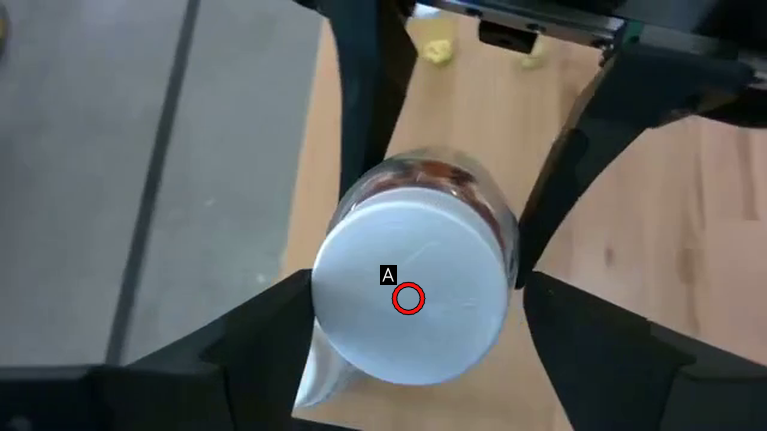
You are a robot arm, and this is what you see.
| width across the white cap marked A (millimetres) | 47 |
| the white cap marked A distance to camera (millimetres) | 93 |
